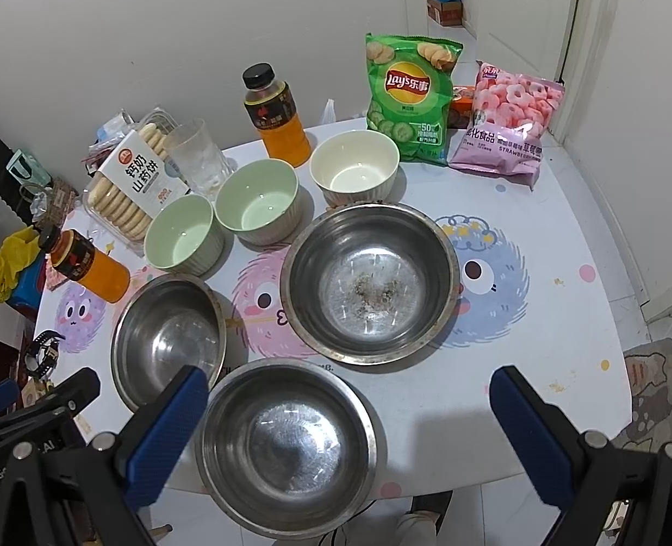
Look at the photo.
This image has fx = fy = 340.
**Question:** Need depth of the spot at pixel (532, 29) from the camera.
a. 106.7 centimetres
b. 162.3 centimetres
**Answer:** a

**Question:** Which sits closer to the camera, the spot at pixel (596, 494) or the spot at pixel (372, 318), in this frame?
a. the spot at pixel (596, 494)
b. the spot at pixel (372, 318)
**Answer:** a

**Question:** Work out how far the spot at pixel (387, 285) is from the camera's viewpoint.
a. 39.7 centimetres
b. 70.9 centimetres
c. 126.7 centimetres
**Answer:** a

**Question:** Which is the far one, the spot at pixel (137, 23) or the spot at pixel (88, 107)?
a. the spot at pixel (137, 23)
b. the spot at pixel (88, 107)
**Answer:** b

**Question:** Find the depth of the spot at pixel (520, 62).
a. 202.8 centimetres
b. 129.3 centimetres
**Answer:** b

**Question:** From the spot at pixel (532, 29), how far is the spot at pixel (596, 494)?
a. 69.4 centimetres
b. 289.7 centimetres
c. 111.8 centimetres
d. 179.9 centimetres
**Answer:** d

